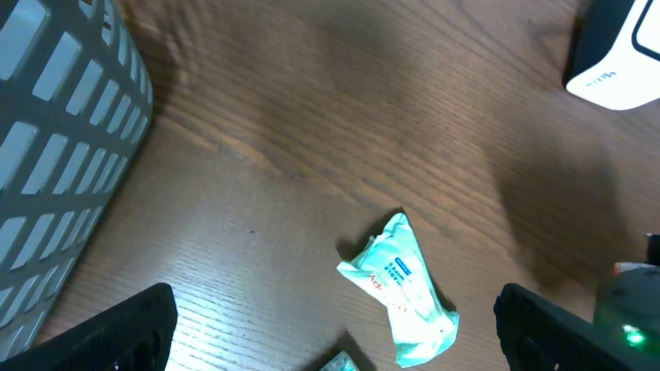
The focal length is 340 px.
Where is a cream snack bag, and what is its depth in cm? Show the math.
Pixel: (388, 271)
Edges: (370, 240), (441, 352)
Span in pixels = sqrt((441 - 370)**2 + (352 - 240)**2) = 133 px
Physical span ~ 11.0 cm
Depth = focal length * physical span / span in pixels = 340 * 11.0 / 133 = 28.1 cm
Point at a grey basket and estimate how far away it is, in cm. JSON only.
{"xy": [76, 94], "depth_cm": 13.5}
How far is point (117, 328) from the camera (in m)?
0.07
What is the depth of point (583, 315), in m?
0.36
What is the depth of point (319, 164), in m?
0.30
